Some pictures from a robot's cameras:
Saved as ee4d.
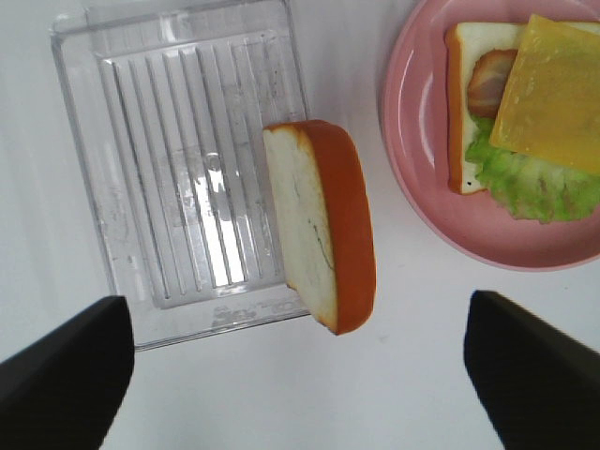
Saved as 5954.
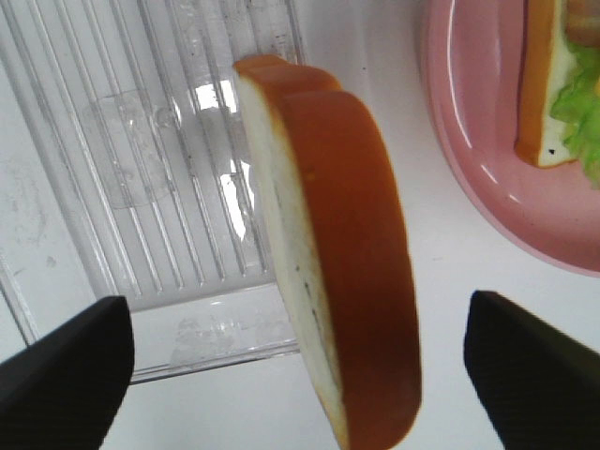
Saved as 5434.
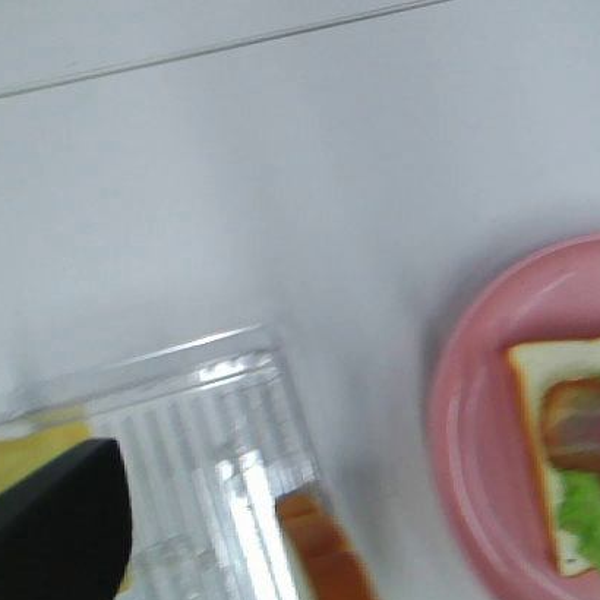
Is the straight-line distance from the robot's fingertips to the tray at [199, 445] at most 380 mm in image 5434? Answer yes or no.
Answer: Yes
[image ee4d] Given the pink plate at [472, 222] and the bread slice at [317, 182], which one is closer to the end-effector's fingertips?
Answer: bread slice
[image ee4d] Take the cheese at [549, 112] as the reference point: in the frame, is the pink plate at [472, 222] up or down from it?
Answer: down
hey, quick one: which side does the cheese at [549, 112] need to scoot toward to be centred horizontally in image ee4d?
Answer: left
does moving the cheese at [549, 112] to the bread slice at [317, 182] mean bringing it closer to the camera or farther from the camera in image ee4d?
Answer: closer
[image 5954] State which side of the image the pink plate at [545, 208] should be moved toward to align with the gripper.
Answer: left
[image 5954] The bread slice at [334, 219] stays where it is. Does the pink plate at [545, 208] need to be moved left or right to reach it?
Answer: left
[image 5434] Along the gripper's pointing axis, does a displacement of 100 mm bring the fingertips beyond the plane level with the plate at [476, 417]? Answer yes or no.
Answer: No
